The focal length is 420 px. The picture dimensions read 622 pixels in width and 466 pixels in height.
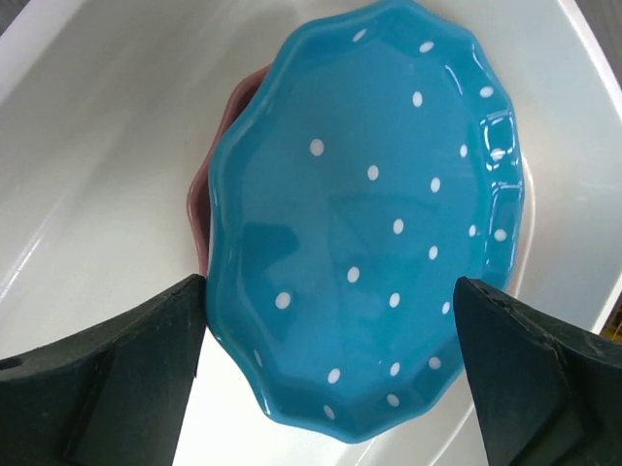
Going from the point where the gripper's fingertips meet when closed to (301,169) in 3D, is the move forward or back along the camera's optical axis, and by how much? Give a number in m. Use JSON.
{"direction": "forward", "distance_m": 0.019}

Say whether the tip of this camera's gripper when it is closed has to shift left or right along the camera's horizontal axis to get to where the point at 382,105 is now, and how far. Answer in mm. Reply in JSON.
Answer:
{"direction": "right", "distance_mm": 22}

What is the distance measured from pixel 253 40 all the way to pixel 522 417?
18.7 cm

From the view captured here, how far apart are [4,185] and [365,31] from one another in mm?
153

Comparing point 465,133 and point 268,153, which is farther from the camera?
point 465,133

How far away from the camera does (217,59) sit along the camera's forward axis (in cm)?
19.6

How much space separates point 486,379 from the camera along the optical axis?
11.4 centimetres

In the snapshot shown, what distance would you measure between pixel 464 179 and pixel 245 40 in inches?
5.01

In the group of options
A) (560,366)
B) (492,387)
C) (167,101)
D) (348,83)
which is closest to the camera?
(560,366)

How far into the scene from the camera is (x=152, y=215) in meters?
0.199

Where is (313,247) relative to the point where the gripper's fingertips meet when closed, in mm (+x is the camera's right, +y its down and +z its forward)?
(-8, -13, 28)

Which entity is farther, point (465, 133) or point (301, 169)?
point (465, 133)

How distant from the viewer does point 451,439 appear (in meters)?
0.241

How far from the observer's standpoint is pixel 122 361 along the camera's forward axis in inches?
3.45

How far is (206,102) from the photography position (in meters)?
0.198

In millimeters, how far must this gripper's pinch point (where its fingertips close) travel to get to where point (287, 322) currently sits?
37

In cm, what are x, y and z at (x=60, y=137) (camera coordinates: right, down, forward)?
(-9.8, -3.8, 17.4)

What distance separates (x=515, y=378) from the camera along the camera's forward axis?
96mm

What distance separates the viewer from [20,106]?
127 millimetres

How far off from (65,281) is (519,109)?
0.236 meters

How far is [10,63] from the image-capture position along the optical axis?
11.2 centimetres

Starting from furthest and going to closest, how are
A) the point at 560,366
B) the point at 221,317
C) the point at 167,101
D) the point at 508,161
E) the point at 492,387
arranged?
the point at 508,161 > the point at 167,101 > the point at 221,317 > the point at 492,387 > the point at 560,366

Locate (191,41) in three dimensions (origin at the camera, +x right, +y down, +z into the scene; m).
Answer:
(-0.052, -0.085, 0.189)

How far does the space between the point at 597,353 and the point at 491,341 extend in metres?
0.039

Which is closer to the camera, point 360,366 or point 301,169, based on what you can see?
point 301,169

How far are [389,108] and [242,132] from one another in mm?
70

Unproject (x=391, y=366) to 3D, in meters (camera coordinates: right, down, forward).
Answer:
(0.043, 0.071, 0.219)
